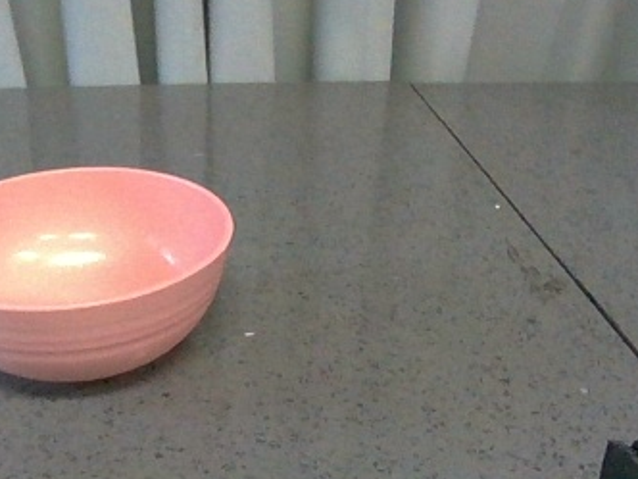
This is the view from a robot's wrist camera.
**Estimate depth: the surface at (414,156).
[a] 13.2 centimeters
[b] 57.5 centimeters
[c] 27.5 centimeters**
[b]

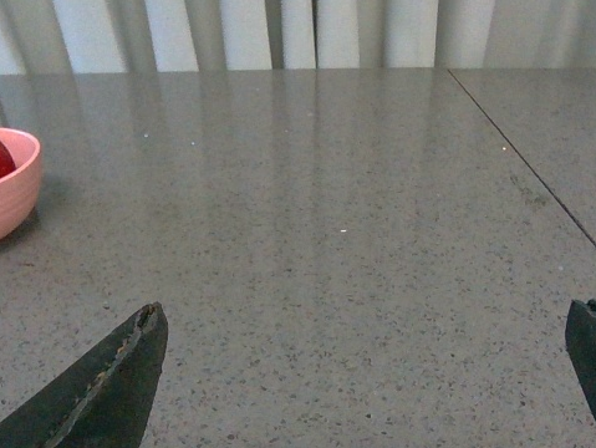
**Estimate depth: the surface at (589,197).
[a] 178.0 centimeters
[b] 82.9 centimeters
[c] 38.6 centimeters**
[c]

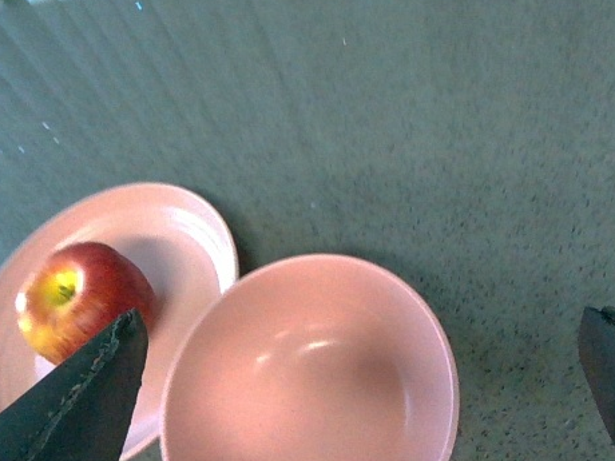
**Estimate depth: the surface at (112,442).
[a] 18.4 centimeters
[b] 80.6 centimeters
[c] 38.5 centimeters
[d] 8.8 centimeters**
[d]

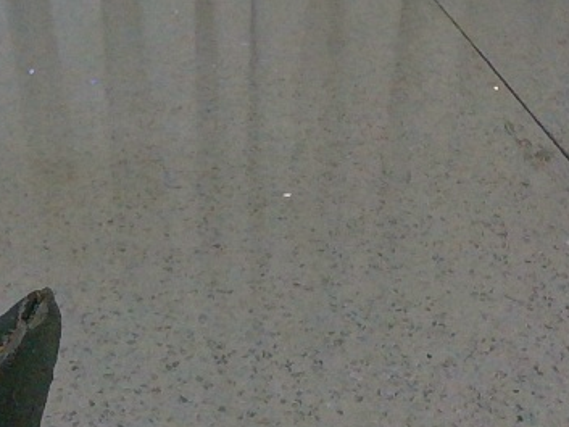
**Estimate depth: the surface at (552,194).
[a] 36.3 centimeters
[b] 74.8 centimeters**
[a]

